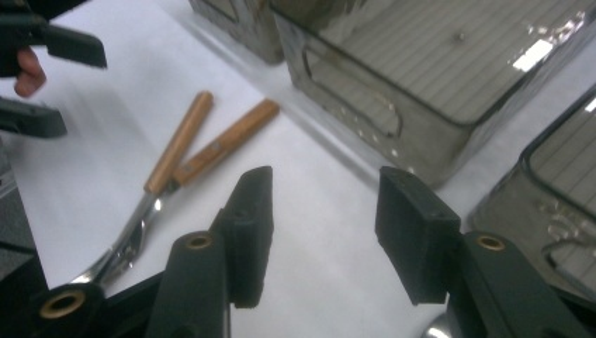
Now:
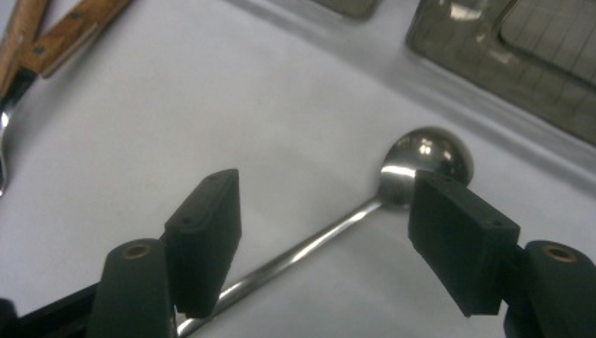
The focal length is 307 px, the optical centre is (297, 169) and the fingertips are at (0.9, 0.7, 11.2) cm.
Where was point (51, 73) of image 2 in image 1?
[189, 184]
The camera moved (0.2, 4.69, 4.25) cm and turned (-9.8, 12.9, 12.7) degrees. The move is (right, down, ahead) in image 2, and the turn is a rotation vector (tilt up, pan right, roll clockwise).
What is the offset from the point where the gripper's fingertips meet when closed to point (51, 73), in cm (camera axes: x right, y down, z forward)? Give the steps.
Match in image 1: (189, 184)
Lens distortion: small
Corrected for the turn = (189, 184) rotated by (9.8, -12.9, -12.7) degrees = (104, 165)
Parallax in y = 165 - 73 = 92 px
Pixels from centre = 165 - 169 = -4 px
Depth = (focal length · move down - pixels from centre · move ahead) / parallax = (307 · 4.69 - (-4) · 4.25) / 92 = (1439.83 - (-17)) / 92 = 1456.83 / 92 = 15.8 cm
Right of the camera ≈ -12.8 cm
Down from the camera ≈ -5.0 cm
From the fingertips = (right, down, depth) - fingertips = (-12.8, -5.0, 15.8) - (0.9, 0.7, 11.2) = (-13.7, -5.7, 4.6) cm
Between the fingers? no
